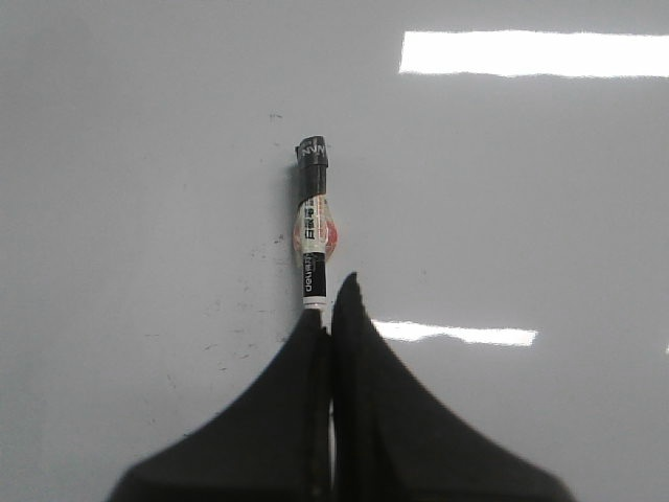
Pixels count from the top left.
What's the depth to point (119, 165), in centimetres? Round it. about 36 cm
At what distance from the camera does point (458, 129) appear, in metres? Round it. about 0.37 m
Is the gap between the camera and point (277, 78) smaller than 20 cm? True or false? false
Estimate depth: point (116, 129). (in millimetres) about 365 mm
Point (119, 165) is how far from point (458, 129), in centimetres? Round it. about 24 cm
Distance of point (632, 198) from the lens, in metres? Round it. about 0.36 m
